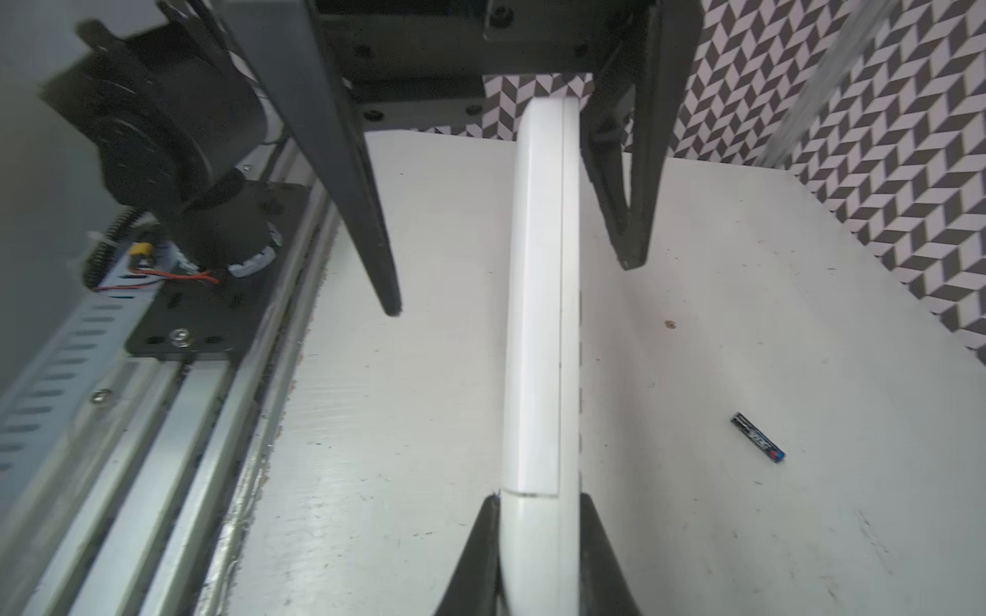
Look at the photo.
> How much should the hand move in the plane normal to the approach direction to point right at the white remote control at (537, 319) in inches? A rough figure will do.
right by 0 inches; up by 2 inches
